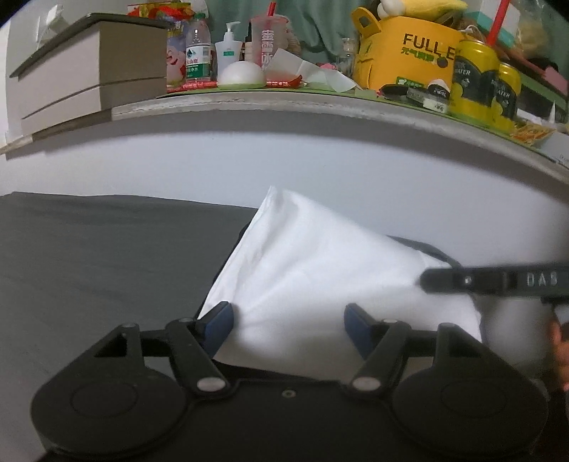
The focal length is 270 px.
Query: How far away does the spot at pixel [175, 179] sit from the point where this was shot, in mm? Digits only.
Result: 351
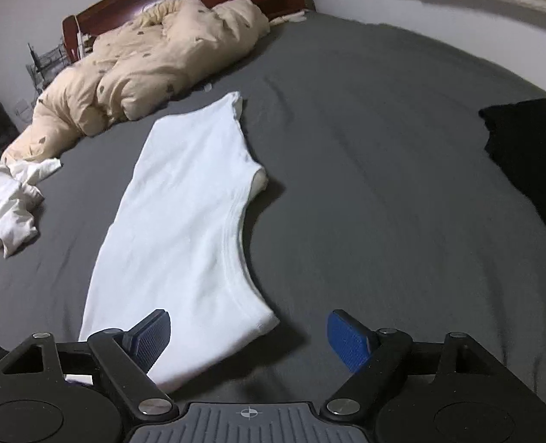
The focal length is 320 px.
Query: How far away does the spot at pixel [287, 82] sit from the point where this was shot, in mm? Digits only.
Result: 593
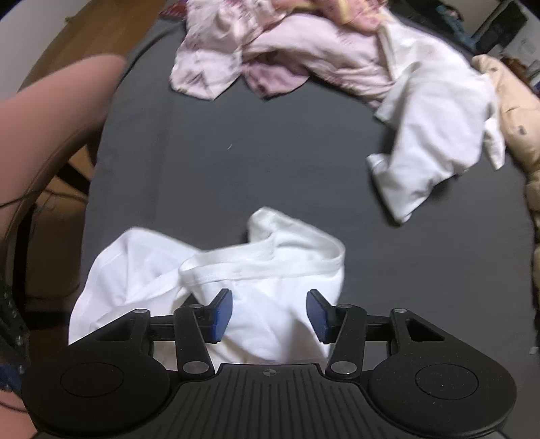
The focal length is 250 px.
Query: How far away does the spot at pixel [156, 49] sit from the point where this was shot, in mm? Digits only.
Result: 282
